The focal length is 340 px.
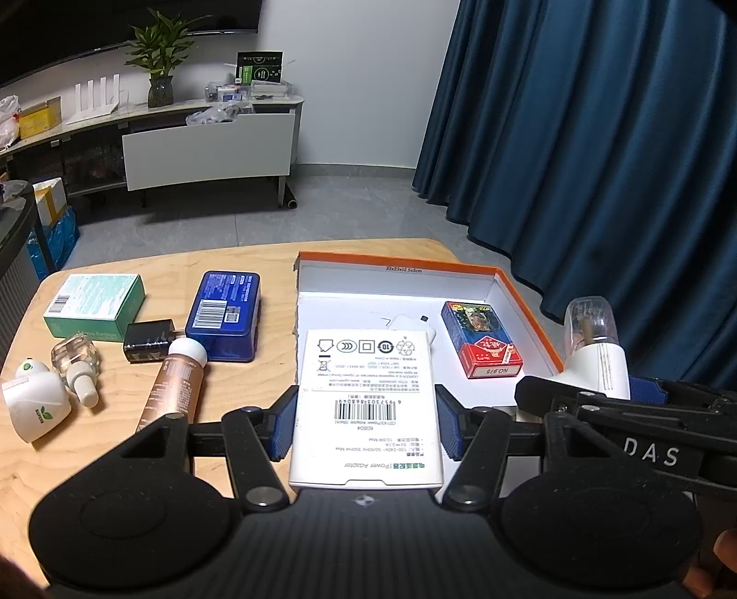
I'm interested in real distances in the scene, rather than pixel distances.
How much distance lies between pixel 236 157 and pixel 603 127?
3.946 feet

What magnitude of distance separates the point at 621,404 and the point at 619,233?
3.309ft

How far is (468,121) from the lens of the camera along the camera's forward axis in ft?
4.371

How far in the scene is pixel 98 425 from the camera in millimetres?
196

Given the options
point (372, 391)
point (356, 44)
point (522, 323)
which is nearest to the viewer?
point (372, 391)

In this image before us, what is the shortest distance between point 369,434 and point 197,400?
17.7 centimetres

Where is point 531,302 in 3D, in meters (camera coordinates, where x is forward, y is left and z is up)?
(1.125, -0.585, 0.047)

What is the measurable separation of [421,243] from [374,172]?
1.400m

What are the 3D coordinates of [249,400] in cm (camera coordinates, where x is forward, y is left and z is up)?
(24.9, 9.1, -6.6)

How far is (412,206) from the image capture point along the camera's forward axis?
5.134 ft

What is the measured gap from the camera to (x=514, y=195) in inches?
47.09

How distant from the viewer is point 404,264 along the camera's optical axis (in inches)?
13.73

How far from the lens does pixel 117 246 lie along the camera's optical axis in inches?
37.87

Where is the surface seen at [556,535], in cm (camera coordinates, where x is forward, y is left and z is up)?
(4.2, -3.2, -3.7)

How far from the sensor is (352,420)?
12.6 cm

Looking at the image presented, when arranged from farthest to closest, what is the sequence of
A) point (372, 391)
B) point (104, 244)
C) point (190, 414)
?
point (104, 244) → point (190, 414) → point (372, 391)

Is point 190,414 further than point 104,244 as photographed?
No

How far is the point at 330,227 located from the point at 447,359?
1.051 m

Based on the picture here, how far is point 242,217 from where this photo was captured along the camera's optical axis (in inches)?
48.20

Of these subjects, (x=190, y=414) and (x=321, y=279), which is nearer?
(x=190, y=414)

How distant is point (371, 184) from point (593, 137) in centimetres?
111.9

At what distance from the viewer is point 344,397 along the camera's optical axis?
0.438 ft

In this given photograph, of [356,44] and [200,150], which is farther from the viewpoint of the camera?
[356,44]
